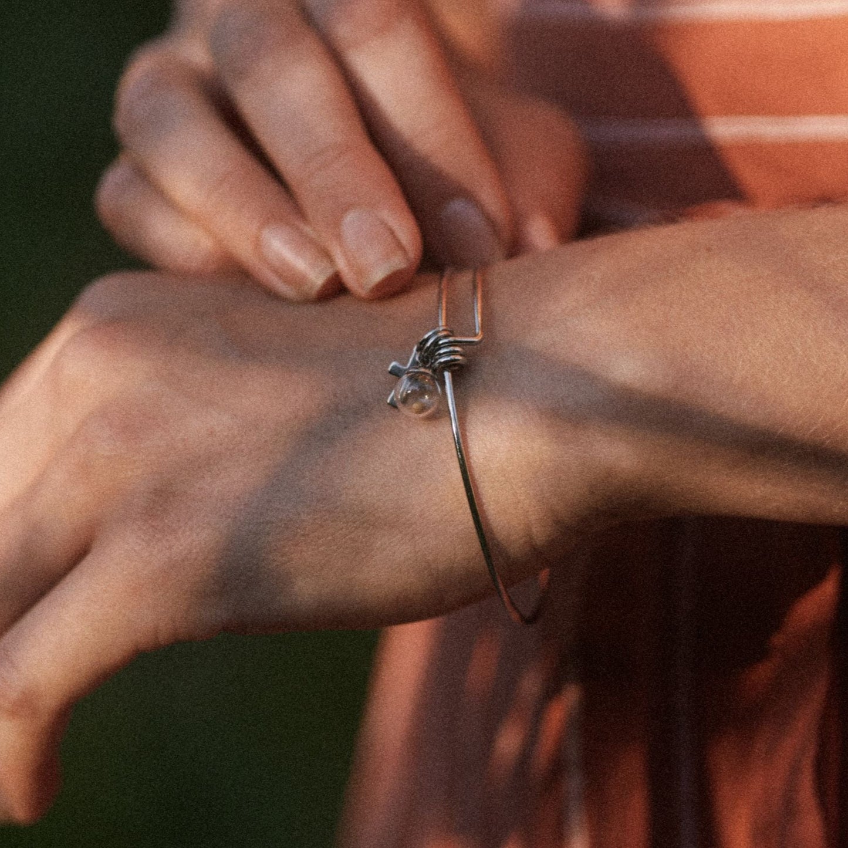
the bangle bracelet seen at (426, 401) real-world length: 6.0cm
